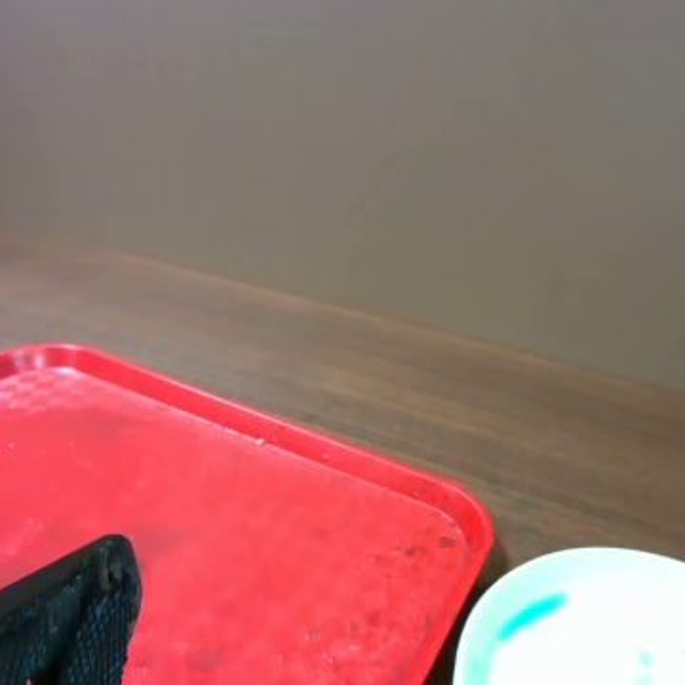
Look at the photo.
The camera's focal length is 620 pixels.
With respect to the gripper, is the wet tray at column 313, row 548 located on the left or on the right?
For the wet tray at column 313, row 548, it's left.
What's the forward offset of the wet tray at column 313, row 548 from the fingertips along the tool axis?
Looks like 7.9 inches.
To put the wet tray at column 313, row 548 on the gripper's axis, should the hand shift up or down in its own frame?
Move the gripper down.
